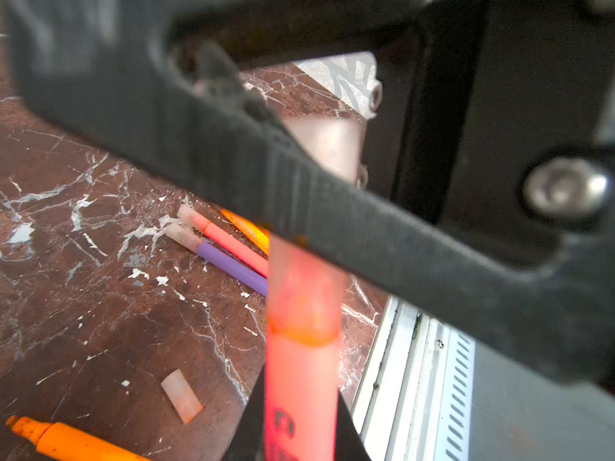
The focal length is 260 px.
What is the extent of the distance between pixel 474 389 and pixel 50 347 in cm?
42.9

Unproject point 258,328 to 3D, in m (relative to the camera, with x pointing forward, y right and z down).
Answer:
(0.262, -0.050, 0.093)

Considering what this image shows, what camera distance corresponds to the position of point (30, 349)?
18.7 cm

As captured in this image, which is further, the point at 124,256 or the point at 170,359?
the point at 124,256

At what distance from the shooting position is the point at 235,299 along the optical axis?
267 millimetres

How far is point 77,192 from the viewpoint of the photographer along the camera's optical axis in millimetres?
258

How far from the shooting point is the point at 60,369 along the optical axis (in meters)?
0.19

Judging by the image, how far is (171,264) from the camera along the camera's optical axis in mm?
259

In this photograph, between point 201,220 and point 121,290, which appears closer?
point 121,290

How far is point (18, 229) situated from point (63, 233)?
0.03 m

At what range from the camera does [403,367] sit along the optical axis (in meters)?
0.30

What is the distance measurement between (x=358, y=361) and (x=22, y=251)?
1.088 feet

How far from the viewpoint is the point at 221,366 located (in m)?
0.23

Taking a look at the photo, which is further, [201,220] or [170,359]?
[201,220]

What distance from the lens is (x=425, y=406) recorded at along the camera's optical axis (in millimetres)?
286

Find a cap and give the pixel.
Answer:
(303,287)

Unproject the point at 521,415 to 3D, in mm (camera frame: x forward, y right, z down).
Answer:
(326, 260, 211)

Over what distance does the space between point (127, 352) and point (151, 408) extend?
4.6 centimetres
